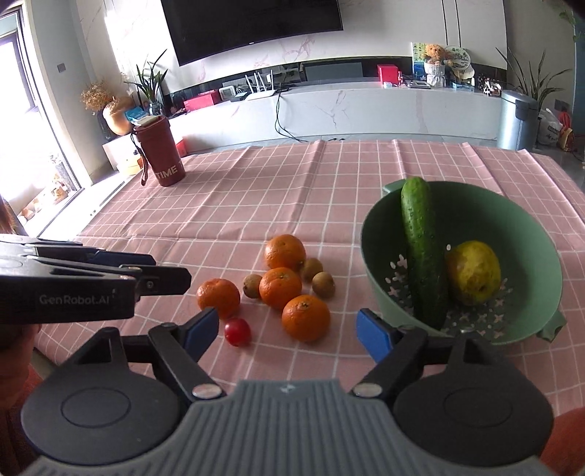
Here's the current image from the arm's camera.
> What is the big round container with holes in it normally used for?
Draining or rinsing food
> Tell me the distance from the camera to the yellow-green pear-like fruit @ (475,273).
0.20 metres
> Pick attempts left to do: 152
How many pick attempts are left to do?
152 pick attempts
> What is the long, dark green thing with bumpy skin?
It looks like a cucumber.
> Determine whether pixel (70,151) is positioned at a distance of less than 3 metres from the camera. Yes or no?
yes
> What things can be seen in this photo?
There are orange fruits, small brown and red items, a green colander holding a cucumber and a yellow fruit, a dark red cup, plants, a wall screen and a black gripper.
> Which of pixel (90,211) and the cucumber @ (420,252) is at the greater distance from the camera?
pixel (90,211)
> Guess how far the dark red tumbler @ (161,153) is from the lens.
0.53 metres
